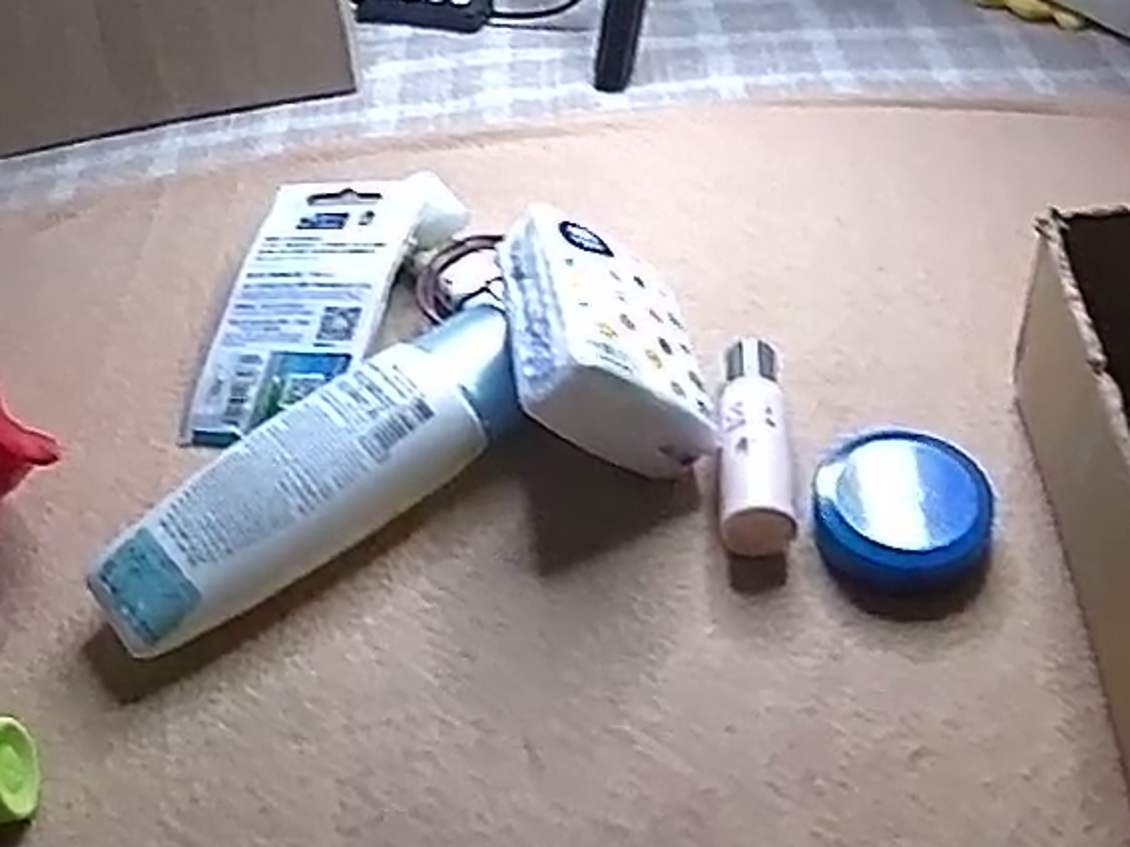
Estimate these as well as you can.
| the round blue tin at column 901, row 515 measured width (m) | 0.05 |
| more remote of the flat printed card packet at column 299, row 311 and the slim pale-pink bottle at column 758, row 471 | flat printed card packet |
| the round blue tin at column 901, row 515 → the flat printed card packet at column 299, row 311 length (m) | 0.21 |
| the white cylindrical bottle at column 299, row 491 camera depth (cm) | 33 |
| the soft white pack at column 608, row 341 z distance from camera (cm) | 33 |
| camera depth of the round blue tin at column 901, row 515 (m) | 0.32 |
